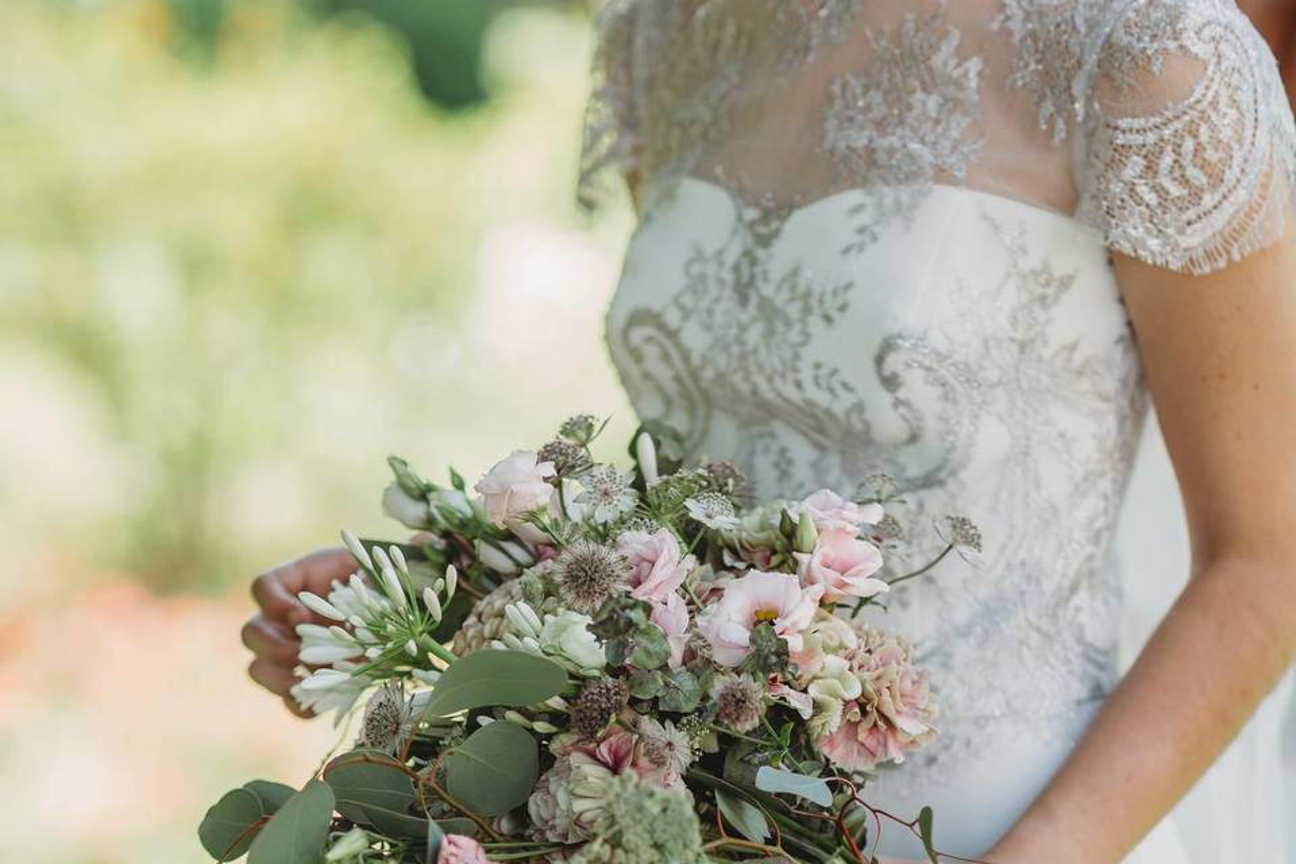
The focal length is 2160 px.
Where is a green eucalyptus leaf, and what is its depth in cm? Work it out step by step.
Pixel: (496, 682)
Edges: (432, 691), (566, 671)
Apparent span = sqrt((566 - 432)^2 + (691 - 671)^2) = 135 px
Real span ≈ 7.0 cm
Distance = focal length * real span / apparent span = 2160 * 7.0 / 135 = 112.0 cm
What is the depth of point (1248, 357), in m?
1.397
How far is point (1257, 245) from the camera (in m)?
1.391
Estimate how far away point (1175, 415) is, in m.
1.448
